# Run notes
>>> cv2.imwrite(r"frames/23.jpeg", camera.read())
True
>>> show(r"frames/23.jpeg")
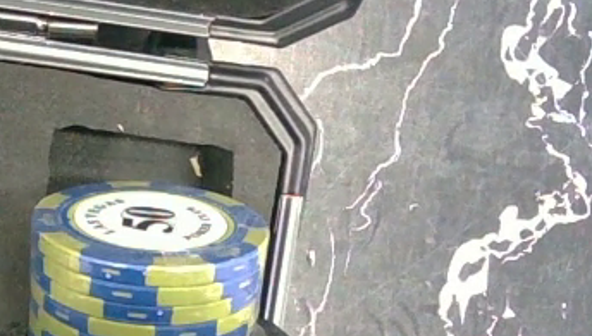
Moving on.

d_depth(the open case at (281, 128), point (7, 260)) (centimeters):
2.4
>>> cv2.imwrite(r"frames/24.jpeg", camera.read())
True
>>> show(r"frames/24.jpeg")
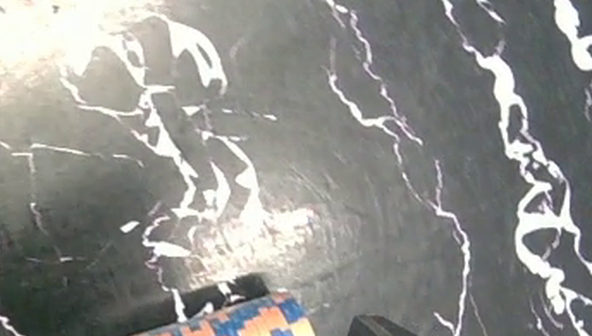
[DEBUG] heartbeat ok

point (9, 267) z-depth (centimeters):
24.6
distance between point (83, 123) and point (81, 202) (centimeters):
2.7
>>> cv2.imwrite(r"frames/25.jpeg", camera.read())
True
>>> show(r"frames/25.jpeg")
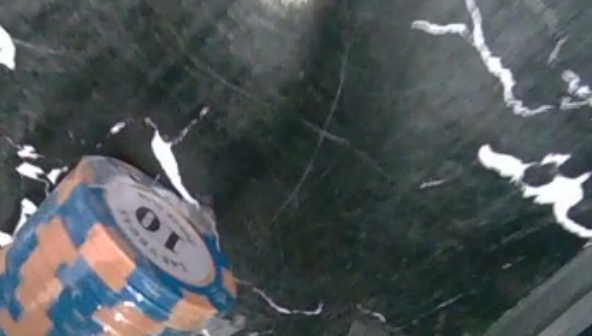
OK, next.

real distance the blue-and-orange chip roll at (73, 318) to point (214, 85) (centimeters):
5.5
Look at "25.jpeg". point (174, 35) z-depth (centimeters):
14.7
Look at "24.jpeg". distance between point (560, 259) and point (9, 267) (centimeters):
21.0
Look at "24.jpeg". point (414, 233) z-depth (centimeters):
29.3
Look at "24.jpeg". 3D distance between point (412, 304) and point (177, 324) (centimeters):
9.5
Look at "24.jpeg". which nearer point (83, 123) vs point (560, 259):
point (83, 123)
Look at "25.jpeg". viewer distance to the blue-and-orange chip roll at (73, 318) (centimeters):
12.5
